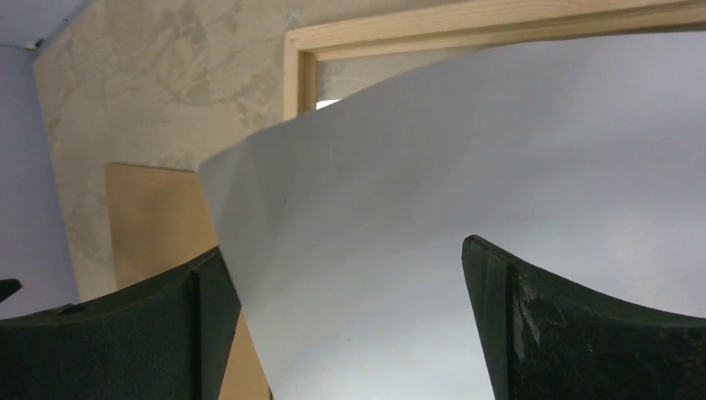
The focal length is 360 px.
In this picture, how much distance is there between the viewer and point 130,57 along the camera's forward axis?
0.415 m

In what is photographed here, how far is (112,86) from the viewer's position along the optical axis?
1.461 ft

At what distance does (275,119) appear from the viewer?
30.4cm

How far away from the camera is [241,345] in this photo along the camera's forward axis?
368 mm

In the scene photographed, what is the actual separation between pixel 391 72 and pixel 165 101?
0.905 ft

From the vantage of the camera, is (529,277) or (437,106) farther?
(437,106)

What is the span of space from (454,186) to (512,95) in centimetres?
6.0

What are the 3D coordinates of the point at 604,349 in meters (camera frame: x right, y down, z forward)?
(0.044, 0.026, 0.064)

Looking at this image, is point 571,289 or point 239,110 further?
point 239,110

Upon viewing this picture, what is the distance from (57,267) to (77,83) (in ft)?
1.038

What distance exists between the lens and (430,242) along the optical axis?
0.232 metres

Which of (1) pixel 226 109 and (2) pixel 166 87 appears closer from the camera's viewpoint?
(1) pixel 226 109

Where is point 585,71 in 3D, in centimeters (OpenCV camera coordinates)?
(11.5, -6.9, 18.2)

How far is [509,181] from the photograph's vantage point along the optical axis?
21.1 centimetres

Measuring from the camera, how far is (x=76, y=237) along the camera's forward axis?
22.46 inches

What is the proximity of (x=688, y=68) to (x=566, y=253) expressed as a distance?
102 millimetres

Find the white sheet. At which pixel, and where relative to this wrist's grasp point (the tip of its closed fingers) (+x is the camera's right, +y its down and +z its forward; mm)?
(433, 208), offset (48, -14, 78)

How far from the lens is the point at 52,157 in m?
0.583
